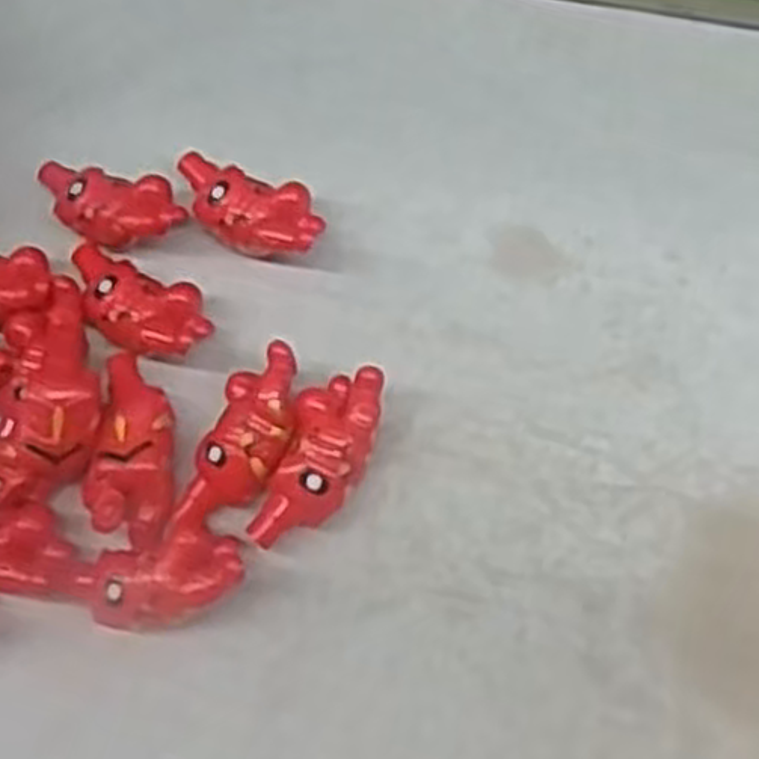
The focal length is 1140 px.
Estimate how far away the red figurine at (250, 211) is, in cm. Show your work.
Edges: (184, 180), (325, 222)
True size: about 3.5 cm
Size in pixels = sqrt((325 - 184)^2 + (222 - 180)^2) = 147 px
Depth = focal length * true size / size in pixels = 1140 * 3.5 / 147 = 27.1 cm
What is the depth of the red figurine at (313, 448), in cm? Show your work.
Edges: (336, 375), (268, 548)
True size: about 4.0 cm
Size in pixels = sqrt((336 - 268)^2 + (548 - 375)^2) = 186 px
Depth = focal length * true size / size in pixels = 1140 * 4.0 / 186 = 24.5 cm
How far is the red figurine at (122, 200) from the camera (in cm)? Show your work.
Edges: (53, 201), (188, 218)
True size: about 3.3 cm
Size in pixels = sqrt((188 - 53)^2 + (218 - 201)^2) = 136 px
Depth = focal length * true size / size in pixels = 1140 * 3.3 / 136 = 27.7 cm
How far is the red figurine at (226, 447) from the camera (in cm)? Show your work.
Edges: (279, 339), (194, 529)
True size: about 4.5 cm
Size in pixels = sqrt((279 - 194)^2 + (529 - 339)^2) = 208 px
Depth = focal length * true size / size in pixels = 1140 * 4.5 / 208 = 24.7 cm
